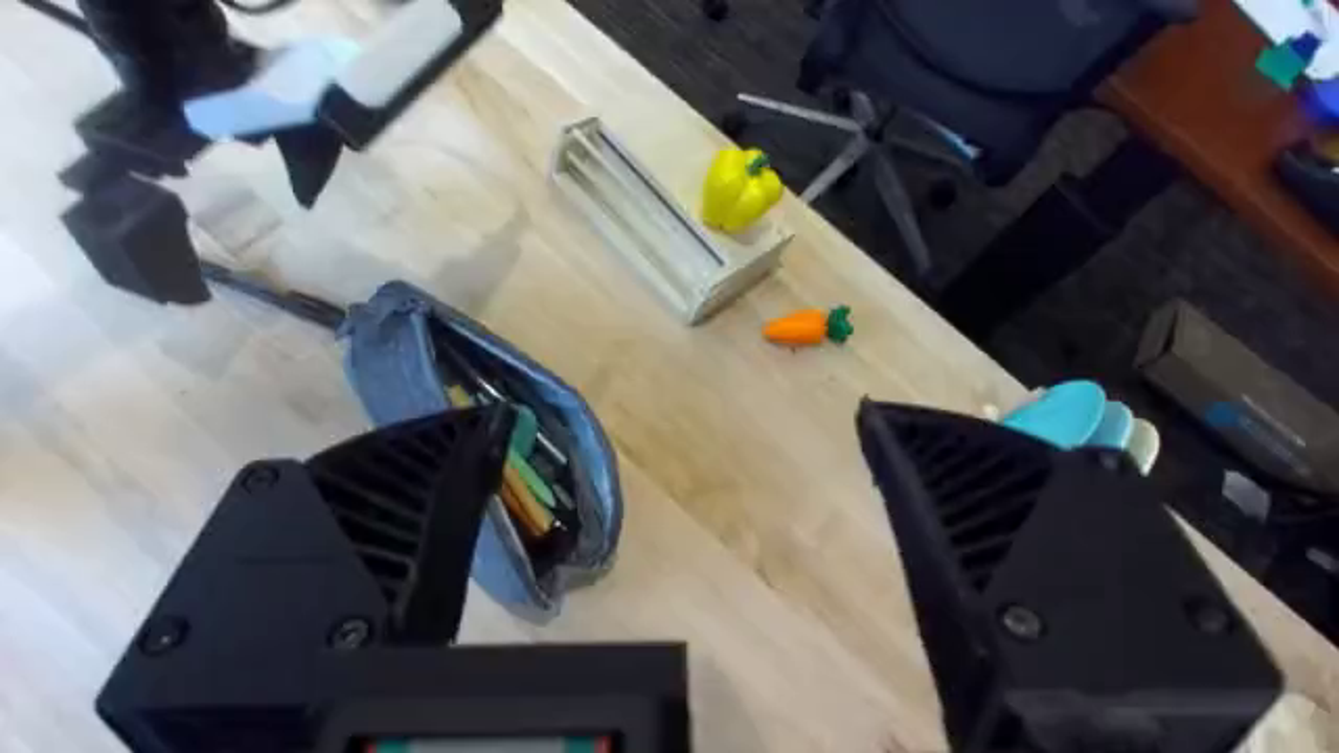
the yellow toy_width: 6 centimetres
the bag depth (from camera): 48 centimetres
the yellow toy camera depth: 57 centimetres
